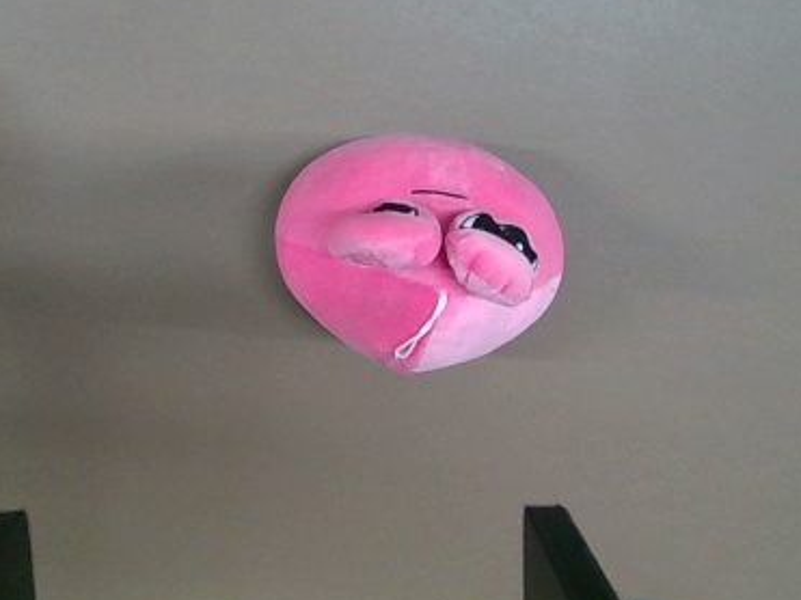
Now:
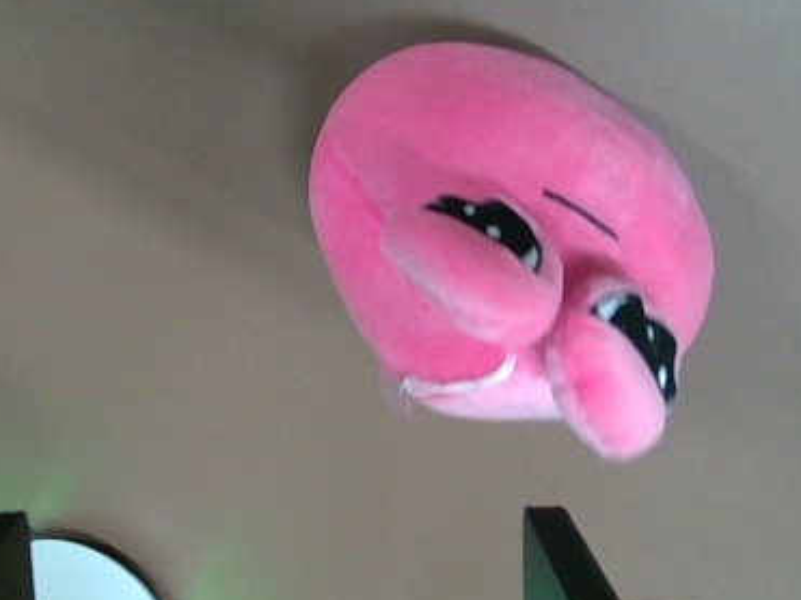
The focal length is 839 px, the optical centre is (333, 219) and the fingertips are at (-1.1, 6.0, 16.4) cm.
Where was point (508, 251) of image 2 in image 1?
[396, 213]
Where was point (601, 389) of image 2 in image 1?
[483, 261]
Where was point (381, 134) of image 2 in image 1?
[308, 212]
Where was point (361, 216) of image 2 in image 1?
[318, 264]
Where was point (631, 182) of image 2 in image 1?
[460, 166]
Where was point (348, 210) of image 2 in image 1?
[310, 267]
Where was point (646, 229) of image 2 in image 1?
[482, 187]
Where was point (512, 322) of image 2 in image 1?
[414, 242]
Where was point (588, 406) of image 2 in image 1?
[483, 275]
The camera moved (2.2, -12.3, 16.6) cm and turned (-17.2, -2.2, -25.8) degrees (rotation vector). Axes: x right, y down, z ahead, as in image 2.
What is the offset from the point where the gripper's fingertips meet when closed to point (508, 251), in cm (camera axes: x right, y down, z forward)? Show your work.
Match in image 1: (396, 213)
Lens distortion: small
Without the rotation = (396, 213) rotated by (17.2, 2.2, 25.8) degrees = (485, -1)
Shift in y = -1 - 251 = -252 px
Pixels from centre = -1 - 219 = -220 px
Depth = (focal length · move down - pixels from centre · move ahead) / shift = (839 · (-12.3) - (-220) · 16.6) / (-252) = (-10319.7 - (-3652)) / (-252) = -6667.7 / (-252) = 26.5 cm
Right of the camera = (x - centre x) · depth / focal length = (508 - 333) · 26.5 / 839 = 5.5 cm
Down from the camera = (y - centre y) · depth / focal length = (251 - 219) · 26.5 / 839 = 1.0 cm
Offset = (right, down, depth) - fingertips = (5.5, 1.0, 26.5) - (-1.1, 6.0, 16.4) = (6.6, -5.0, 10.1) cm
Is that point where the fingertips would close? no
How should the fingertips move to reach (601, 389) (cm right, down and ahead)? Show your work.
Match in image 1: (483, 261)
Lens distortion: small
Without the rotation = (483, 261) rotated by (17.2, 2.2, 25.8) degrees = (541, 84)
Shift in y = 84 - 389 = -305 px
Pixels from centre = 84 - 219 = -135 px
Depth = (focal length · move down - pixels from centre · move ahead) / shift = (839 · (-12.3) - (-135) · 16.6) / (-305) = (-10319.7 - (-2241)) / (-305) = -8078.7 / (-305) = 26.5 cm
Right of the camera = (x - centre x) · depth / focal length = (601 - 333) · 26.5 / 839 = 8.5 cm
Down from the camera = (y - centre y) · depth / focal length = (389 - 219) · 26.5 / 839 = 5.4 cm
Offset = (right, down, depth) - fingertips = (8.5, 5.4, 26.5) - (-1.1, 6.0, 16.4) = (9.6, -0.6, 10.1) cm
Is that point where the fingertips would close? no
